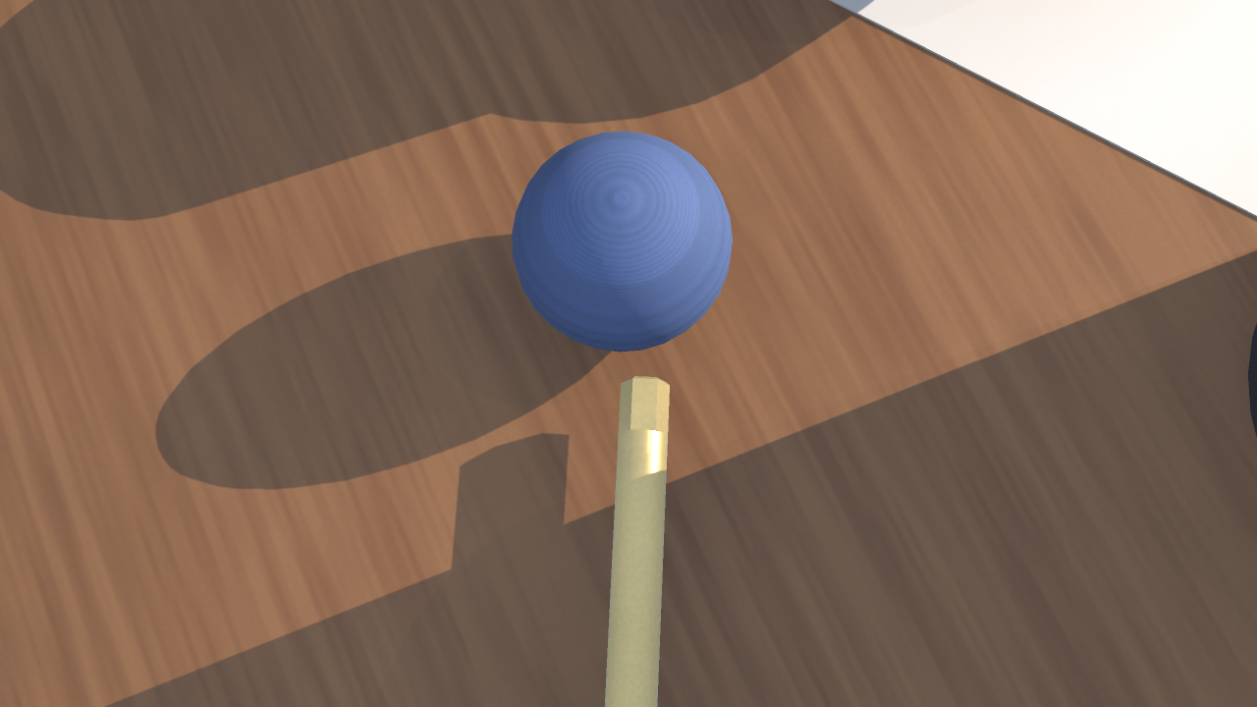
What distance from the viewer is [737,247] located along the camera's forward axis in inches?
10.18

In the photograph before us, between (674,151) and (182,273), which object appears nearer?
(674,151)

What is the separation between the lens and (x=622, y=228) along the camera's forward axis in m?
0.218

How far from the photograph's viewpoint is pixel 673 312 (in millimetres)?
226

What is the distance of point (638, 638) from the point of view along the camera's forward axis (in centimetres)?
22.1

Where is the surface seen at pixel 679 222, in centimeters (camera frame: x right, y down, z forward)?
(0.9, -2.2, 22.1)

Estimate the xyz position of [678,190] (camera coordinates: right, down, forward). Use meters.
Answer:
(0.008, -0.028, 0.222)

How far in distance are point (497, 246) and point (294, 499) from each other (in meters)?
0.062

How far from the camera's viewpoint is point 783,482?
24.5cm

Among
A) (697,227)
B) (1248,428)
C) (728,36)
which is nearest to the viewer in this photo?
(697,227)

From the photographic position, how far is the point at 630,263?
0.219m

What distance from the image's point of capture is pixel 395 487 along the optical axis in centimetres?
24.6

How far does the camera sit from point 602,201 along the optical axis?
0.718ft

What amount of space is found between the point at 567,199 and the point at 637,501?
0.175ft

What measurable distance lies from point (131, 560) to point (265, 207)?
0.239 feet

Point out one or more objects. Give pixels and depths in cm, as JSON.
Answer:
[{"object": "ball", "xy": [622, 241], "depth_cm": 21.8}]

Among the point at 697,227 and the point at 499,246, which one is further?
the point at 499,246

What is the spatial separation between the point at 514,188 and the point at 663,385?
0.055 meters
